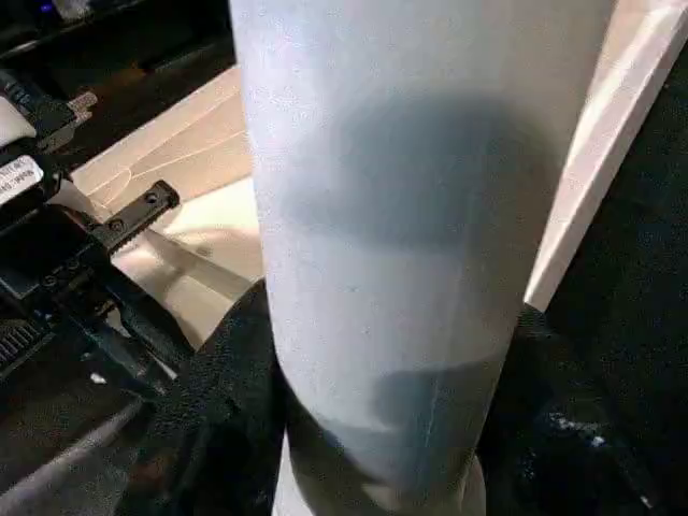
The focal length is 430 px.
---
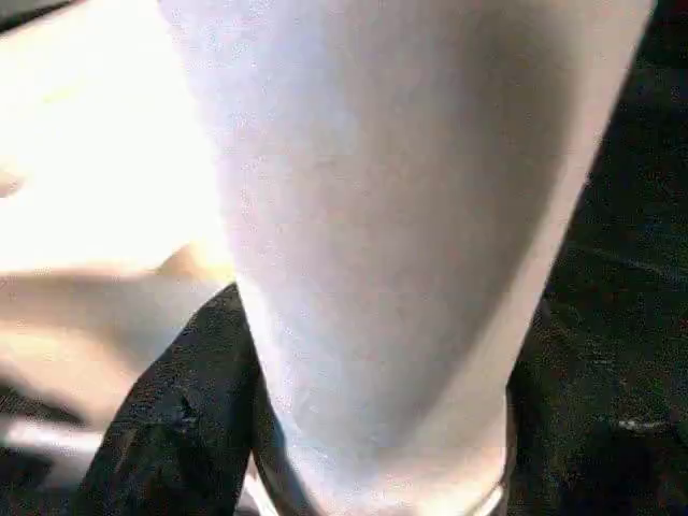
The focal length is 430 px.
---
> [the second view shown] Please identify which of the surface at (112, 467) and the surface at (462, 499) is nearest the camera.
surface at (112, 467)
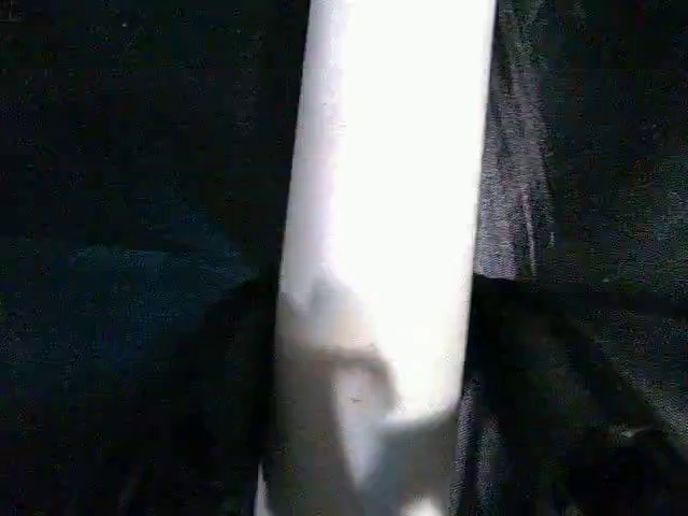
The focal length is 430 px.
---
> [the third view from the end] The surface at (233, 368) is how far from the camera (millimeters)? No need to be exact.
72
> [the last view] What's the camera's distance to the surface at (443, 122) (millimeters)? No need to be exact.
87
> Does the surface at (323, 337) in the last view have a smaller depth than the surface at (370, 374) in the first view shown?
No.
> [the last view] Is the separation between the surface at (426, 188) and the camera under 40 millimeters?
No.
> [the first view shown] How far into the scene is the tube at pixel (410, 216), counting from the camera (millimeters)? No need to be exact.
51
